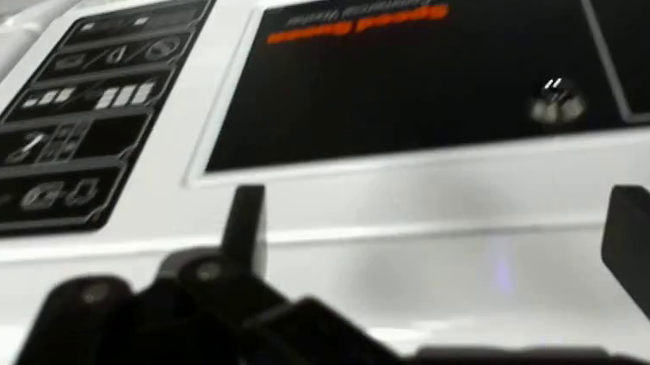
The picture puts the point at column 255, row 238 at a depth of 13.0 cm.
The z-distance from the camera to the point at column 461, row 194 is 21.7 cm.
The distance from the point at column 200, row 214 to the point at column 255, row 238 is 11.8 cm.
